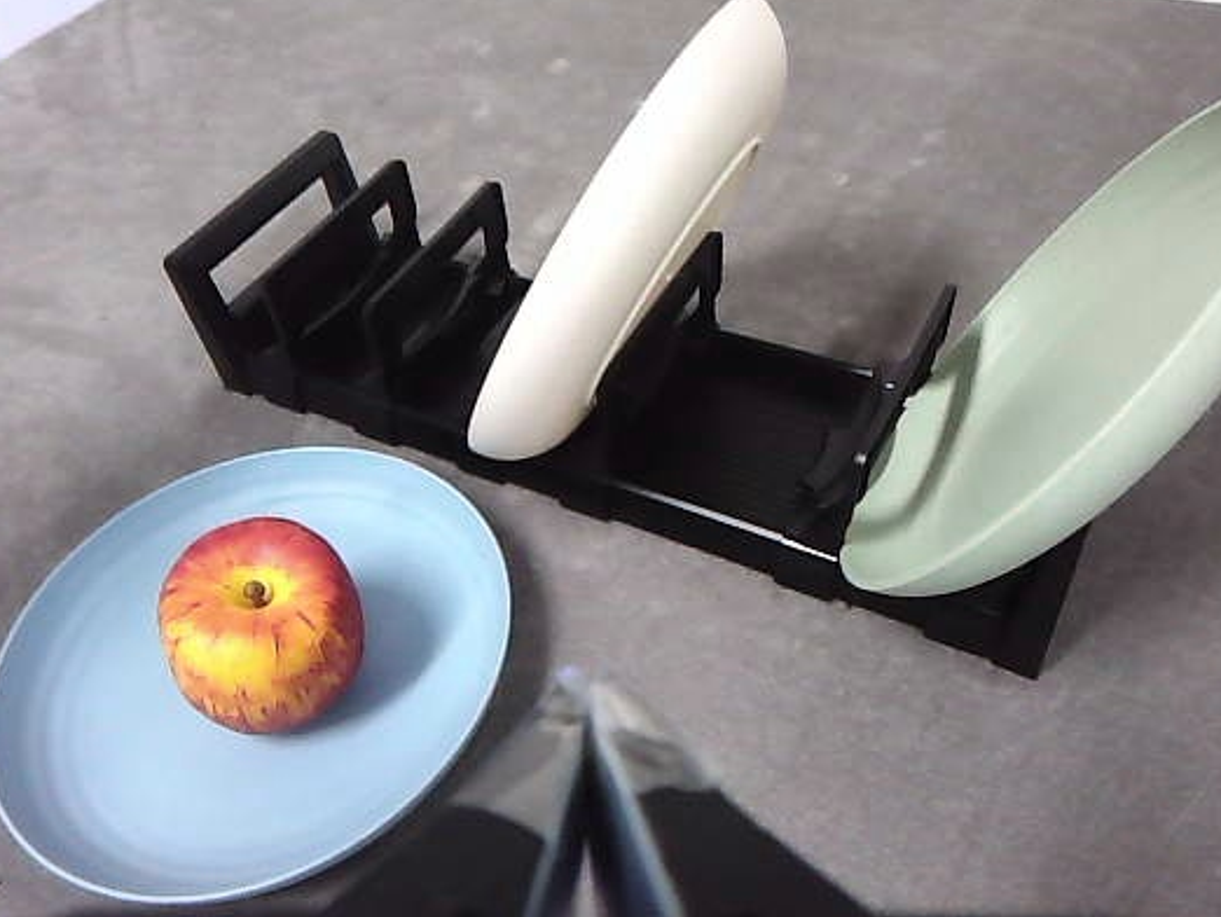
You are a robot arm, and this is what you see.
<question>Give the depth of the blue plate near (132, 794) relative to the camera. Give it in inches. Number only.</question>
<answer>15.0</answer>
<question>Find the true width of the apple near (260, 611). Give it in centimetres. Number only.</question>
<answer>6.4</answer>
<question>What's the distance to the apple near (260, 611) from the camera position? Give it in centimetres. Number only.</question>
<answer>35.8</answer>
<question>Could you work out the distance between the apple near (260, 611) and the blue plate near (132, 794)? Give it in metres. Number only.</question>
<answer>0.089</answer>
